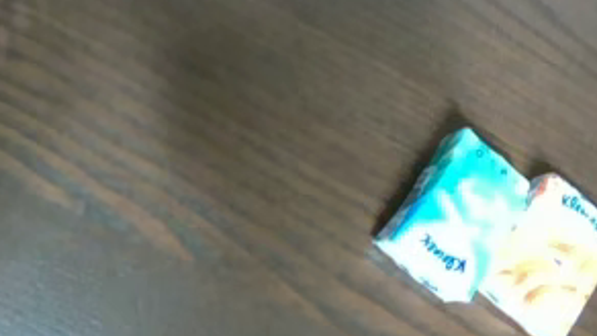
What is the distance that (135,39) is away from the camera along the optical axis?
338 millimetres

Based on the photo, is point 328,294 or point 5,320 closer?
point 5,320

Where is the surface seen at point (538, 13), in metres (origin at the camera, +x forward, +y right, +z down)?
(0.404, 0.149, -0.096)

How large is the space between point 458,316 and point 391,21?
16.7cm

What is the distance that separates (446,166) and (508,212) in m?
0.038

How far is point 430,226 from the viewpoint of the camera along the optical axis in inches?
13.06

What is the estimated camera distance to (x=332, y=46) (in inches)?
14.41

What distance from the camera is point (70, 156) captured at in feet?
1.058

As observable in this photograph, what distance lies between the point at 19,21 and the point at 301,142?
6.09 inches

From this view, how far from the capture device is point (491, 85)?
0.388 m

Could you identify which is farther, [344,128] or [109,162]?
[344,128]

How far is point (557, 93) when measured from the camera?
1.308 ft

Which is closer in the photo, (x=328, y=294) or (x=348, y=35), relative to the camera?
(x=328, y=294)

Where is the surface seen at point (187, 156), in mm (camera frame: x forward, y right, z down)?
(337, -56, -6)

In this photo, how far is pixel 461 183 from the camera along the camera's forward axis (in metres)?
0.337

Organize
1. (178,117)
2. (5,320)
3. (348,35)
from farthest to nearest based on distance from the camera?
(348,35)
(178,117)
(5,320)

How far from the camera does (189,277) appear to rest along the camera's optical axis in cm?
32.9

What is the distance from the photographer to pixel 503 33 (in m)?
0.395

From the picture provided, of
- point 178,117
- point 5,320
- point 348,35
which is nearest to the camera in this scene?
point 5,320

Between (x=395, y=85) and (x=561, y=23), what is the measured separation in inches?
4.84

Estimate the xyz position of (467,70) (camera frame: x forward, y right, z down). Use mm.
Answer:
(385, 99, -57)

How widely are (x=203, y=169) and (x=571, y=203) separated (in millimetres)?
196

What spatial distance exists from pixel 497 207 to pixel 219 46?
16.6 cm
